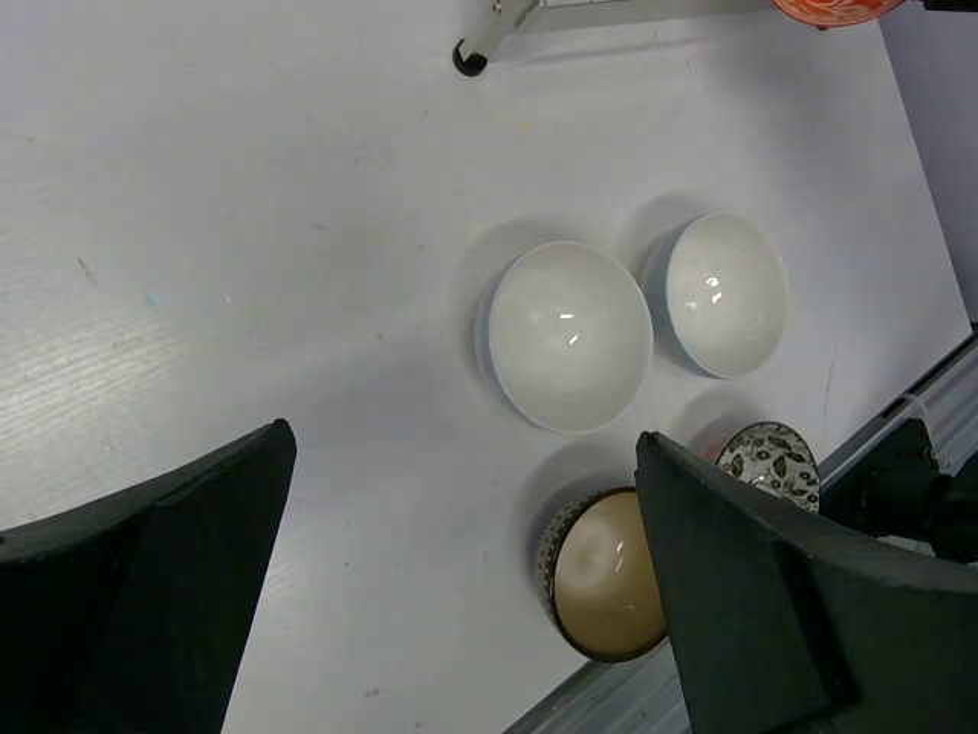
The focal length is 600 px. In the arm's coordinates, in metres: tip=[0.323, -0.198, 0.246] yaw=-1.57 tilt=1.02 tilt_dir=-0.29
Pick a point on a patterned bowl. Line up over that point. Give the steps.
Patterned bowl: at (769, 457)
Spot straight below the gripper: (315, 423)
Error right in the image ≈ 0.352 m
Error up in the image ≈ -0.027 m
Image right, in the arm's axes = (cos(yaw), sin(yaw)) = (cos(-1.57), sin(-1.57)) = (0.001, -1.000)
Image up, in the arm's axes = (-sin(yaw), cos(yaw)) = (1.000, 0.001)
Move = error right · image right + error up · image up = 0.352 · (0.001, -1.000) + (-0.027) · (1.000, 0.001) = (-0.027, -0.352) m
Target = tip + move = (0.323, -0.198) + (-0.027, -0.352) = (0.296, -0.550) m
Length of the move = √((-0.027)² + (-0.352)²) = 0.353 m
Lined up to begin with (within 0.02 m)? 0.353 ≥ 0.02, so no
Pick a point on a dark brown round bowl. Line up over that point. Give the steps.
Dark brown round bowl: at (596, 574)
Spot straight below the gripper: (315, 423)
Error right in the image ≈ 0.201 m
Error up in the image ≈ -0.109 m
Image right, in the arm's axes = (cos(yaw), sin(yaw)) = (cos(-1.57), sin(-1.57)) = (0.001, -1.000)
Image up, in the arm's axes = (-sin(yaw), cos(yaw)) = (1.000, 0.001)
Move = error right · image right + error up · image up = 0.201 · (0.001, -1.000) + (-0.109) · (1.000, 0.001) = (-0.109, -0.201) m
Target = tip + move = (0.323, -0.198) + (-0.109, -0.201) = (0.214, -0.399) m
Length of the move = √((-0.109)² + (-0.201)²) = 0.229 m
Lined up to begin with (within 0.02 m)? 0.229 ≥ 0.02, so no
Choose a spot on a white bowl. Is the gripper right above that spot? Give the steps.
White bowl: at (569, 312)
Spot straight below the gripper: (315, 423)
Error right in the image ≈ 0.166 m
Error up in the image ≈ 0.077 m
Image right, in the arm's axes = (cos(yaw), sin(yaw)) = (cos(-1.57), sin(-1.57)) = (0.001, -1.000)
Image up, in the arm's axes = (-sin(yaw), cos(yaw)) = (1.000, 0.001)
Move = error right · image right + error up · image up = 0.166 · (0.001, -1.000) + 0.077 · (1.000, 0.001) = (0.077, -0.166) m
Target = tip + move = (0.323, -0.198) + (0.077, -0.166) = (0.400, -0.364) m
Length of the move = √(0.077² + (-0.166)²) = 0.183 m
Lined up (within 0.02 m)? 0.183 ≥ 0.02, so no
